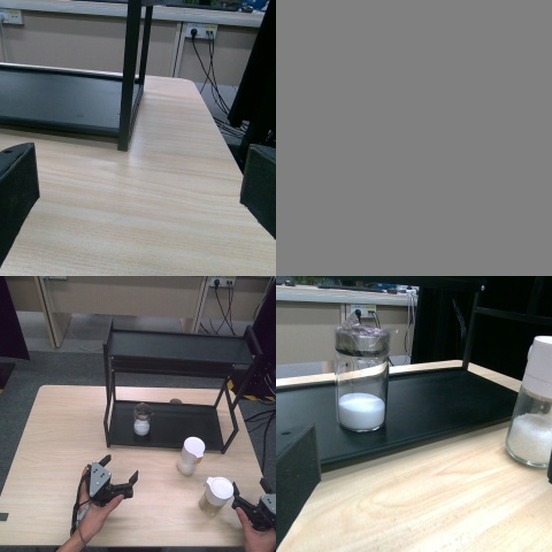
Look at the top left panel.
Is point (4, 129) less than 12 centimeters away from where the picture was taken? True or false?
False.

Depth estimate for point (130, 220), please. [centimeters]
17.4 centimeters.

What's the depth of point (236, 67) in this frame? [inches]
63.4 inches.

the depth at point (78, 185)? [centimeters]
19.9 centimeters.

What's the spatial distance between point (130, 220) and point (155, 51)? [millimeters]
1536 millimeters.

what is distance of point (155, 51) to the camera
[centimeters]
158.2 centimeters.

